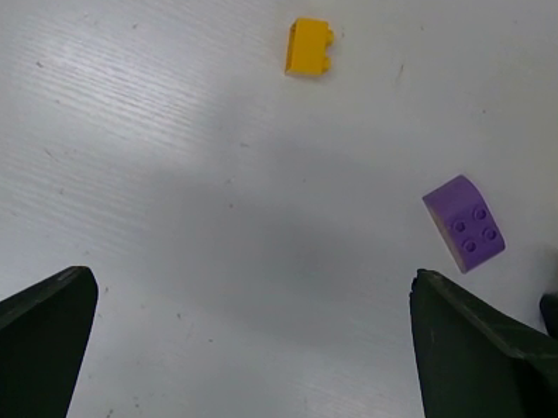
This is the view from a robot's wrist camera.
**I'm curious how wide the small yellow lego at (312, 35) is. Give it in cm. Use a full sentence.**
Measured across, the small yellow lego at (312, 35) comes to 2.3 cm.

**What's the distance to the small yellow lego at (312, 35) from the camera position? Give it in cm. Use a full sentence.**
The estimated depth of the small yellow lego at (312, 35) from the camera is 32.7 cm.

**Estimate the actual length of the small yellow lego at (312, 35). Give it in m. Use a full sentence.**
The real-world length of the small yellow lego at (312, 35) comes to approximately 0.033 m.

